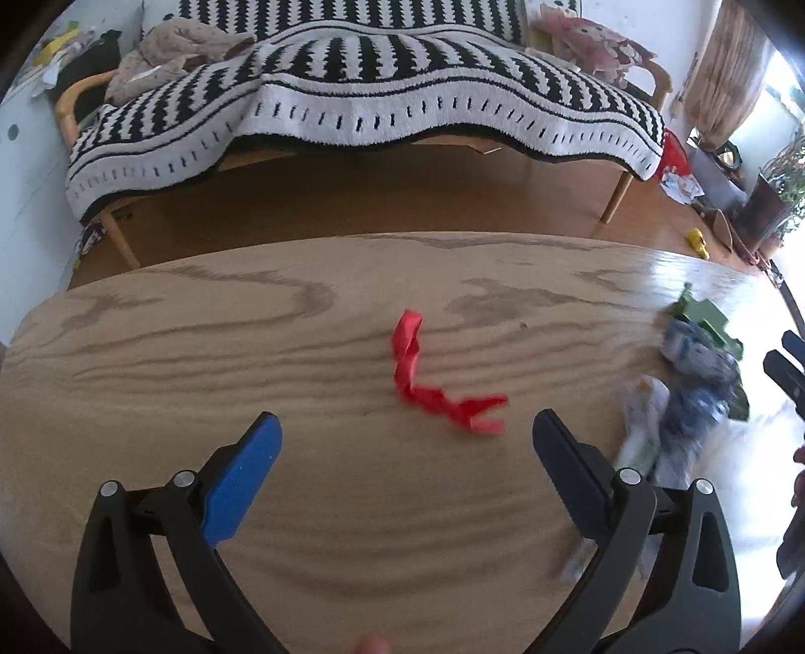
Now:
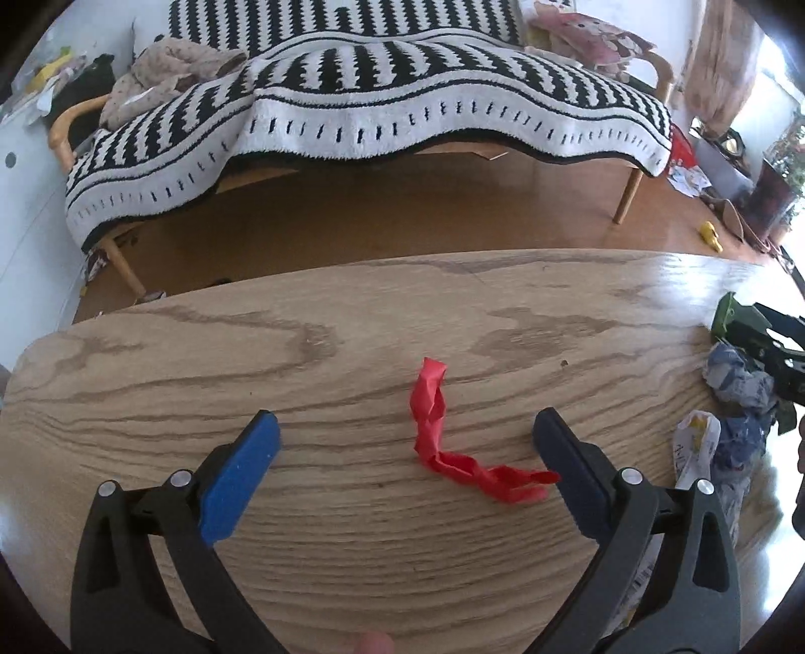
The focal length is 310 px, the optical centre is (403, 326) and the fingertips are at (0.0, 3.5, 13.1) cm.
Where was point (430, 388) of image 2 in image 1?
[408, 333]
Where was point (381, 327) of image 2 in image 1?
[371, 287]
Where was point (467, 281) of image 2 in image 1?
[445, 254]
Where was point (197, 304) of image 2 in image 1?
[211, 264]
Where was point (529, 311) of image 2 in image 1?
[496, 282]
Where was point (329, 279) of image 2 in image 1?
[328, 248]
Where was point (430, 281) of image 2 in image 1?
[413, 253]
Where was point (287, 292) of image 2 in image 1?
[291, 256]
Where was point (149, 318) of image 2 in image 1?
[164, 276]
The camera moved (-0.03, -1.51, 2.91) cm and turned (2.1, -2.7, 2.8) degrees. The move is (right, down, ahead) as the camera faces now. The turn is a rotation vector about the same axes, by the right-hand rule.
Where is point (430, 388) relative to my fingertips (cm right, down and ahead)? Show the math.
In image 1: (408, 333)
Lens distortion: small
With the camera's turn undone = (408, 333) rotated by (-2.1, 2.7, -2.8) degrees = (423, 344)
Shift in y = 344 - 388 = -44 px
Pixels from centre = 344 - 326 = 18 px
Depth = (focal length * move down - pixels from centre * move ahead) / shift = (310 * (-1.51) - 18 * 2.91) / (-44) = (-468.1 - 52.38) / (-44) = -520.48 / (-44) = 11.8 cm
Right of the camera = (x - centre x) * depth / focal length = (430 - 403) * 11.8 / 310 = 1.0 cm
Down from the camera = (y - centre y) * depth / focal length = (388 - 326) * 11.8 / 310 = 2.4 cm
From the fingertips = (right, down, depth) - fingertips = (1.0, 2.4, 11.8) - (0.0, 3.5, 13.1) = (1.0, -1.1, -1.3) cm
If I closed now, would that point be between the fingertips? maybe
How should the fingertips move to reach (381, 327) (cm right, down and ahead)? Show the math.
In image 1: (371, 287)
Lens distortion: small
With the camera's turn undone = (371, 287) rotated by (-2.1, 2.7, -2.8) degrees = (384, 300)
Shift in y = 300 - 327 = -27 px
Pixels from centre = 300 - 326 = -26 px
Depth = (focal length * move down - pixels from centre * move ahead) / shift = (310 * (-1.51) - (-26) * 2.91) / (-27) = (-468.1 - (-75.66)) / (-27) = -392.44 / (-27) = 14.5 cm
Right of the camera = (x - centre x) * depth / focal length = (381 - 403) * 14.5 / 310 = -1.0 cm
Down from the camera = (y - centre y) * depth / focal length = (327 - 326) * 14.5 / 310 = 0.0 cm
From the fingertips = (right, down, depth) - fingertips = (-1.0, 0.0, 14.5) - (0.0, 3.5, 13.1) = (-1.0, -3.5, 1.4) cm
If I closed now, would that point be between the fingertips? no
